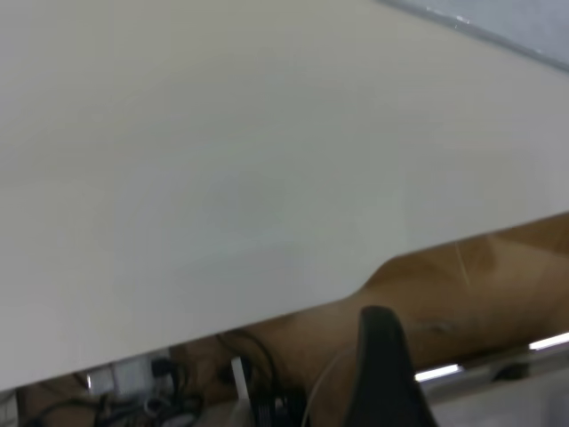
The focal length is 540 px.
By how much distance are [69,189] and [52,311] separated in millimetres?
102

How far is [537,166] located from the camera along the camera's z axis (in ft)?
1.549

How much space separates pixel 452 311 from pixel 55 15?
88.0 cm

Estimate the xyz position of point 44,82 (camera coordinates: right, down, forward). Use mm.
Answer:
(-212, -119, 475)

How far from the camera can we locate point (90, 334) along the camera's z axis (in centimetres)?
44.5

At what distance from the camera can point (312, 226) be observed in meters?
0.462

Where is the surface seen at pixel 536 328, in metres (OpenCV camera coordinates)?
(0.488, 0.216, 1.091)

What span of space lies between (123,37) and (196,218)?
0.569ft

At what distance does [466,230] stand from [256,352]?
1.974ft

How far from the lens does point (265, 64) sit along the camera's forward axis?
48.1 cm

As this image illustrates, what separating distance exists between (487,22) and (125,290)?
39.1 cm

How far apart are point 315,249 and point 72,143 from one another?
0.741 ft

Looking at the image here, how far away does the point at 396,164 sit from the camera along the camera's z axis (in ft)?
1.544

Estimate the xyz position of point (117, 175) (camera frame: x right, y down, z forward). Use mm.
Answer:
(-147, -38, 465)

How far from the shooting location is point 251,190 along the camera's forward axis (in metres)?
0.465

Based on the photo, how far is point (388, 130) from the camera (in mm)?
475

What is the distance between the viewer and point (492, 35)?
48.8cm

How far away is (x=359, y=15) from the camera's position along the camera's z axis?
0.488 m
